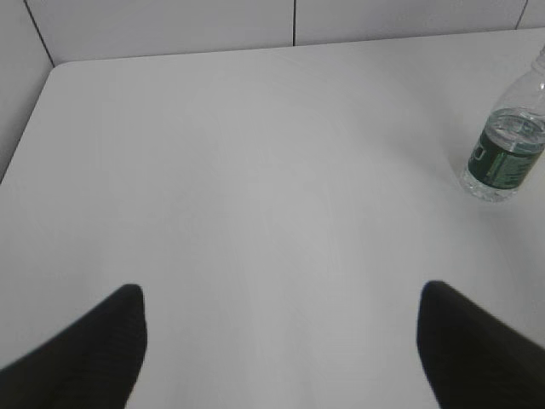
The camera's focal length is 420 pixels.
What's the extra depth of the surface at column 227, row 210 beyond the surface at column 508, row 348? No need to be exact.
383 millimeters
Find the distance between the surface at column 189, row 396 and the camera. No need to be exact.
328 millimeters
Find the depth of the surface at column 249, row 306. No need to be exact.
380 millimeters
Depth reading at the surface at column 219, row 351? No need to be exact.
352 millimeters
Compute the norm of the vector from the surface at column 289, row 264 to the surface at column 5, row 266. No need to be exact.
281 millimeters
What's the depth of the surface at column 5, row 266 in this frame? No need to be exact.
419 millimeters
Please report the distance between the lens and the surface at column 289, row 264. No need to be exact.
410 millimeters
